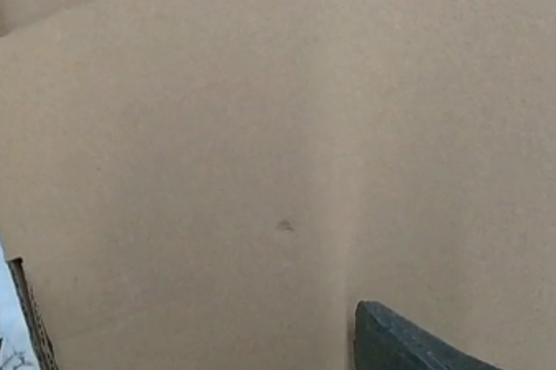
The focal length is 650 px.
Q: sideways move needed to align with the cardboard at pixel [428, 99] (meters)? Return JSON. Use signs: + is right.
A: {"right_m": 0.061}
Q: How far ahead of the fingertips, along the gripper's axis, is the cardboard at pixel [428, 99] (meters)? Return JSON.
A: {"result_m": 0.042}
